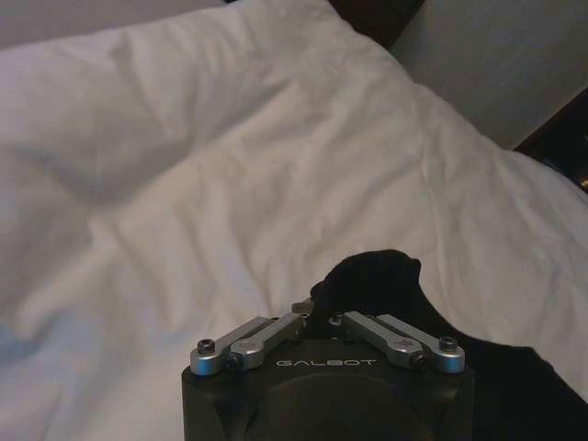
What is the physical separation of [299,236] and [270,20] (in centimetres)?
55.9

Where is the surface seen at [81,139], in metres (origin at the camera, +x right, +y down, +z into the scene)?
(-0.140, -0.056, 0.237)

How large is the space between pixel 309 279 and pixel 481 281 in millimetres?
307

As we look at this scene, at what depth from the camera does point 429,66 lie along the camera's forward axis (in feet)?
9.769

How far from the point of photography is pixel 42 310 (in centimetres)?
18.0

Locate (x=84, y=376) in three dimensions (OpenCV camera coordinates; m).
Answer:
(-0.106, 0.076, 0.181)

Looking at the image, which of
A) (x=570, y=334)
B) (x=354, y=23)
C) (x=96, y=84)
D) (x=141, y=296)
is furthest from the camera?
(x=354, y=23)

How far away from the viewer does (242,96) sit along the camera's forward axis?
444 mm

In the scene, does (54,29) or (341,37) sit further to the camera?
(341,37)

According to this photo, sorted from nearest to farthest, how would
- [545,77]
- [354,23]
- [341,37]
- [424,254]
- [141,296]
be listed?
[141,296]
[424,254]
[341,37]
[354,23]
[545,77]

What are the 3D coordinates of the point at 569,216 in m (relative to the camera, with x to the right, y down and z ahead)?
(0.816, -0.025, 1.074)

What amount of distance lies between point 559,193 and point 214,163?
49.27 inches

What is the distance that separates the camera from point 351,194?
45.5cm

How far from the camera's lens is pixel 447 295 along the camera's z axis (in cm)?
41.7

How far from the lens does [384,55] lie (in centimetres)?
115.3

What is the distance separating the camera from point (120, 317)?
0.207 meters

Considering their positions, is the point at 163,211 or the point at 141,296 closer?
the point at 141,296

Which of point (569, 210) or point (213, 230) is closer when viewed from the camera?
point (213, 230)

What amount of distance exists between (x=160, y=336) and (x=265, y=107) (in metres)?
0.348

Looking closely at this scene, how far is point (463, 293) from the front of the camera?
445mm

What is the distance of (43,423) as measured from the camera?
0.531 ft

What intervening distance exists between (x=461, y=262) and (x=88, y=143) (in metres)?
0.457

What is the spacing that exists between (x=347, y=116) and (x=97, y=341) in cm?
52.7
